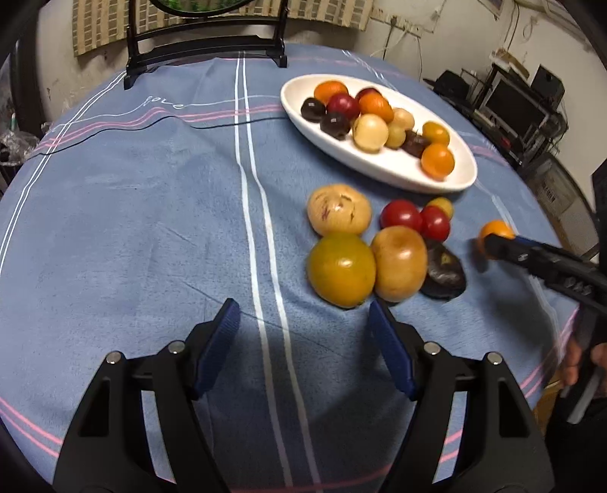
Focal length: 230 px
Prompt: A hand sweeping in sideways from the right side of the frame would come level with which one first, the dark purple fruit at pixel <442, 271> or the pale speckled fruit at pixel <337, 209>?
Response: the dark purple fruit

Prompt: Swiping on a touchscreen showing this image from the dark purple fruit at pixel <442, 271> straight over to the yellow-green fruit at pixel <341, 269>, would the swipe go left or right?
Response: left

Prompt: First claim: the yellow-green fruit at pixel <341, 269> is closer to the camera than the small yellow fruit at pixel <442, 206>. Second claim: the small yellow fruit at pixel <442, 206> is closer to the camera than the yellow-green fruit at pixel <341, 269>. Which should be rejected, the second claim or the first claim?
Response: the second claim

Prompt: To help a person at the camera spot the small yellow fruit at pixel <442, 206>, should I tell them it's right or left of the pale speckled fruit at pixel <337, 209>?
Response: right

